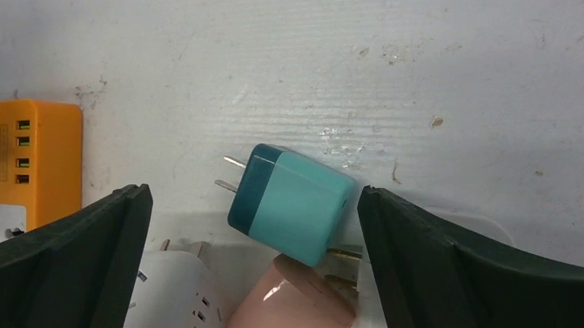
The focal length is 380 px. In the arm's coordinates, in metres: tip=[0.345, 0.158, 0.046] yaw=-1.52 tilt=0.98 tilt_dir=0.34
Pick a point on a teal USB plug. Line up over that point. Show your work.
Teal USB plug: pixel (293, 194)
Going straight down, the gripper lands at: (267, 190)
Gap right in the picture ≈ 0.011 m
Gap up in the picture ≈ -0.002 m
Picture right, in the arm's axes = (cos(yaw), sin(yaw)) = (cos(-1.52), sin(-1.52)) = (0.051, -0.999)
Picture up, in the arm's axes = (-sin(yaw), cos(yaw)) = (0.999, 0.051)
Move = gap right * picture right + gap up * picture up = 0.011 * (0.051, -0.999) + (-0.002) * (0.999, 0.051) = (-0.001, -0.011) m
New position = tip + move = (0.345, 0.158) + (-0.001, -0.011) = (0.344, 0.147) m
Length of the move = sqrt((-0.001)^2 + (-0.011)^2) = 0.011 m
Already lined up (within 0.02 m)? 0.011 < 0.02, so yes
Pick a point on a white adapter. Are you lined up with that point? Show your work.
White adapter: pixel (178, 314)
Going straight down, the gripper lands at: (267, 190)
Gap right in the picture ≈ -0.029 m
Gap up in the picture ≈ -0.049 m
Picture right, in the arm's axes = (cos(yaw), sin(yaw)) = (cos(-1.52), sin(-1.52)) = (0.051, -0.999)
Picture up, in the arm's axes = (-sin(yaw), cos(yaw)) = (0.999, 0.051)
Move = gap right * picture right + gap up * picture up = -0.029 * (0.051, -0.999) + (-0.049) * (0.999, 0.051) = (-0.050, 0.026) m
New position = tip + move = (0.345, 0.158) + (-0.050, 0.026) = (0.295, 0.184) m
Length of the move = sqrt((-0.050)^2 + 0.026^2) = 0.056 m
Lined up (within 0.02 m)? 0.056 >= 0.02, so no
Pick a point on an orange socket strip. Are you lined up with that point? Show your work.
Orange socket strip: pixel (32, 129)
Going straight down, the gripper lands at: (267, 190)
Gap right in the picture ≈ -0.141 m
Gap up in the picture ≈ 0.030 m
Picture right, in the arm's axes = (cos(yaw), sin(yaw)) = (cos(-1.52), sin(-1.52)) = (0.051, -0.999)
Picture up, in the arm's axes = (-sin(yaw), cos(yaw)) = (0.999, 0.051)
Move = gap right * picture right + gap up * picture up = -0.141 * (0.051, -0.999) + 0.030 * (0.999, 0.051) = (0.023, 0.142) m
New position = tip + move = (0.345, 0.158) + (0.023, 0.142) = (0.368, 0.300) m
Length of the move = sqrt(0.023^2 + 0.142^2) = 0.144 m
Lined up (within 0.02 m)? 0.144 >= 0.02, so no
